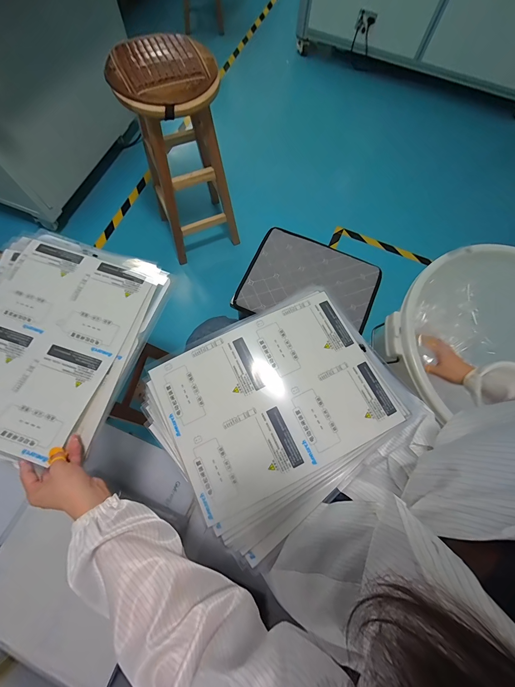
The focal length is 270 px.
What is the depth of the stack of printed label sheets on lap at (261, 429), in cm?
48.7
